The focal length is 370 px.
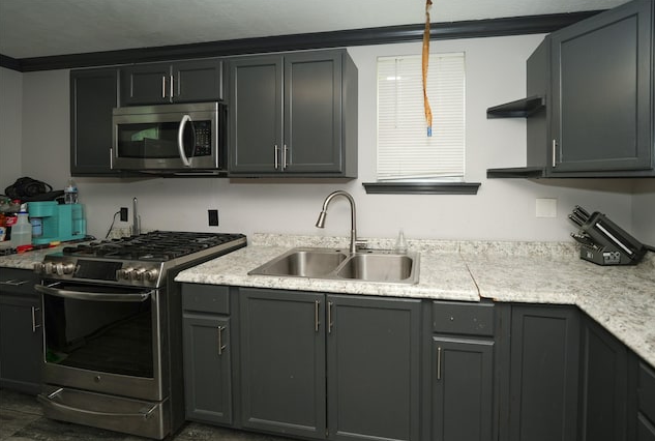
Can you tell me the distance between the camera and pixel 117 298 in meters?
1.73

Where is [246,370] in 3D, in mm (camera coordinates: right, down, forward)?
(-387, 717, 1762)

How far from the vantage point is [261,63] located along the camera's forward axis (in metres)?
2.08

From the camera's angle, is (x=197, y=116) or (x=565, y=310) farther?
(x=197, y=116)

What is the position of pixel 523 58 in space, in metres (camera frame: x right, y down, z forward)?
(1.14, -0.95, 2.13)

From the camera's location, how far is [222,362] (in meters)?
1.78

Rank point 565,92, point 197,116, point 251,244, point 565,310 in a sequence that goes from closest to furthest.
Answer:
1. point 565,310
2. point 565,92
3. point 197,116
4. point 251,244

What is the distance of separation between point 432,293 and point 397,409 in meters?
0.55

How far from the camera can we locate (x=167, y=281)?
1.76 meters

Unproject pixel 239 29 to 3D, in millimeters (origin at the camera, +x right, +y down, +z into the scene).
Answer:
(-547, -1188, 2282)

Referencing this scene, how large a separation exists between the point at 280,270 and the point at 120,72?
160 cm

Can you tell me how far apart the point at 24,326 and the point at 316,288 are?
181 cm

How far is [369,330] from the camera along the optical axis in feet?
5.28

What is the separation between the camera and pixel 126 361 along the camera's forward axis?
5.95ft

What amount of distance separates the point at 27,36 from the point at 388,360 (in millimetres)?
3022

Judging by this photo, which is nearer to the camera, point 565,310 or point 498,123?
point 565,310

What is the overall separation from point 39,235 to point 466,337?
2818 mm

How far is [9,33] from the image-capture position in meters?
2.38

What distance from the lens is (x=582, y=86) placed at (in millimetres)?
1659

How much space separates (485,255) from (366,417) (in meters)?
1.16

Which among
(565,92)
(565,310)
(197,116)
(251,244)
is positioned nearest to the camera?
(565,310)

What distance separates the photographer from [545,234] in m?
2.17
